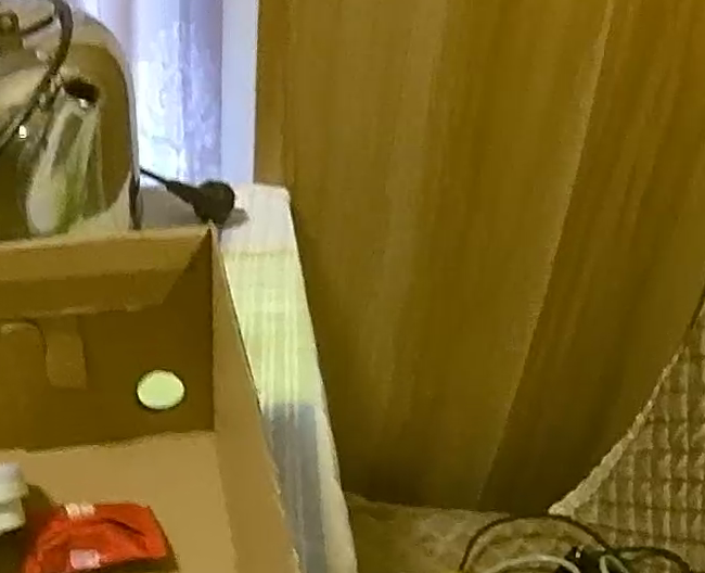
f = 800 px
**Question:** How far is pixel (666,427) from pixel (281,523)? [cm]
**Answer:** 63.0cm

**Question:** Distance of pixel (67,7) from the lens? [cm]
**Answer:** 47.1cm

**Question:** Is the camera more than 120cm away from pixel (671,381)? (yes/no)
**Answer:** No

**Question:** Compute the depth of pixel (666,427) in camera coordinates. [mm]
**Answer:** 760mm

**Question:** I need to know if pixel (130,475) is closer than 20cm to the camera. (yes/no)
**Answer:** No

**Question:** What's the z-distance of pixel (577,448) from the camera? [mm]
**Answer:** 943mm

